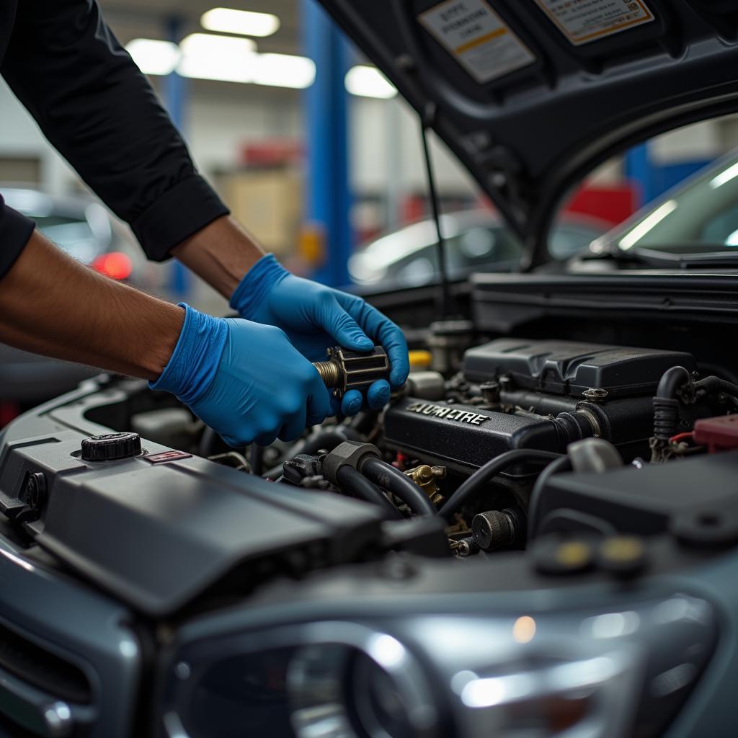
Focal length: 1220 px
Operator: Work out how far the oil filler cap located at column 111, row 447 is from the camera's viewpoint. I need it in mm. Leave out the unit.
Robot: 1327
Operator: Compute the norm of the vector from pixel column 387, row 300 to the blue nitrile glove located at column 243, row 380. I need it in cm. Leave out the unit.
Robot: 65.6
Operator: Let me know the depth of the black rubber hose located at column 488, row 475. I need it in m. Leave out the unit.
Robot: 1.330
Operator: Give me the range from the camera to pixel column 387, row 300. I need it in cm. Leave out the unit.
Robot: 206.5
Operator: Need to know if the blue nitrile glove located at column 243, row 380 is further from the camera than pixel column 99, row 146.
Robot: No.
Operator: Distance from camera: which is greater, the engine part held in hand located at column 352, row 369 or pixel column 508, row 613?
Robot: engine part held in hand located at column 352, row 369
